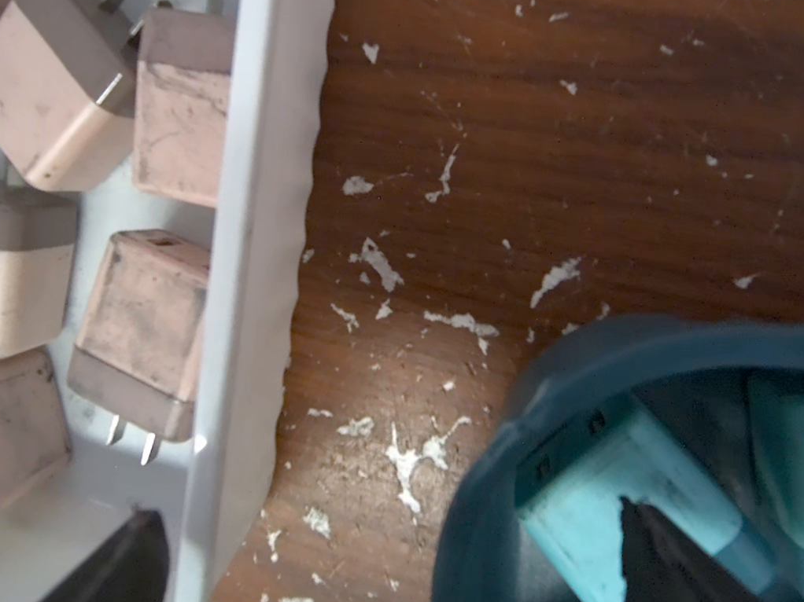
How far must you still advance to be level with the teal plug @ column 612, row 456?
2.8 cm
how far is the teal plug @ column 612, row 456 off the gripper centerline, left or right?
a) left by 5.3 cm
b) right by 5.3 cm
b
